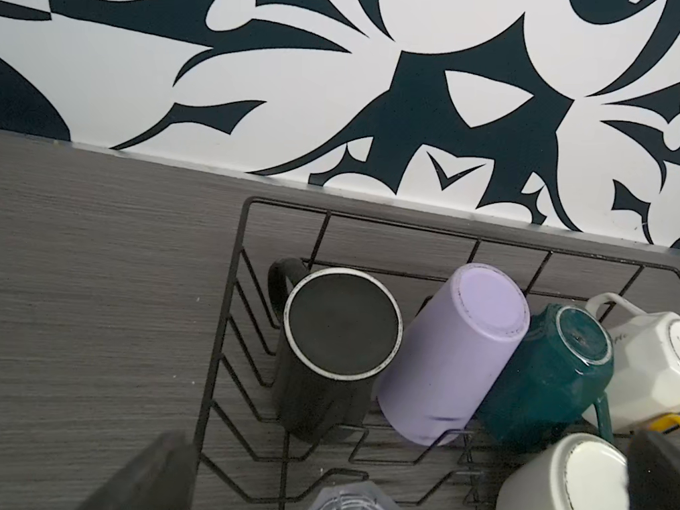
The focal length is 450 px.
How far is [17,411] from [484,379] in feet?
1.064

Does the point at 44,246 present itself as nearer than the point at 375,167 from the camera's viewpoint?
Yes

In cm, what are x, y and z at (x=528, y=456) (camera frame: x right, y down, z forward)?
(17.5, 17.0, 40.8)

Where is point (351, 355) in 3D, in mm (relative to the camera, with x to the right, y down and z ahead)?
(10, 58, 294)

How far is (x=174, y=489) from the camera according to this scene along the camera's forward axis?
9.7cm

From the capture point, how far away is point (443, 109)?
0.520 meters

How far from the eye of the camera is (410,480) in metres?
0.379

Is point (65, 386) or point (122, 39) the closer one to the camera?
point (65, 386)

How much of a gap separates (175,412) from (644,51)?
59.2 centimetres

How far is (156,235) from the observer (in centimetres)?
46.9

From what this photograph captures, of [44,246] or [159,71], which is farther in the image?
[159,71]

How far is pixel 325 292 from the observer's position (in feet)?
1.047

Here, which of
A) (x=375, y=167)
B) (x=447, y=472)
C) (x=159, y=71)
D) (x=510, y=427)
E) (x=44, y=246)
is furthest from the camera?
(x=375, y=167)

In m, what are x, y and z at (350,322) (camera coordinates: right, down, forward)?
(0.010, 0.040, 0.309)

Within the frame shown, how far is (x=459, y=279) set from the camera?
30.7cm

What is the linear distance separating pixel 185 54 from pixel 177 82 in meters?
0.032

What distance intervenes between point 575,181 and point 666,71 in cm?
17.5

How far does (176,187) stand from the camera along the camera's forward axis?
51.2 cm

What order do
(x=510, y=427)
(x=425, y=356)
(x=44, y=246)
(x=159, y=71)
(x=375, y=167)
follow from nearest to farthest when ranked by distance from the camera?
(x=425, y=356) < (x=510, y=427) < (x=44, y=246) < (x=159, y=71) < (x=375, y=167)

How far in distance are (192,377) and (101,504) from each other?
12.87 inches

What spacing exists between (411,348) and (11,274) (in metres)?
0.333

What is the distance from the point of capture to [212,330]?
1.390 ft

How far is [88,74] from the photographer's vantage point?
0.489 meters
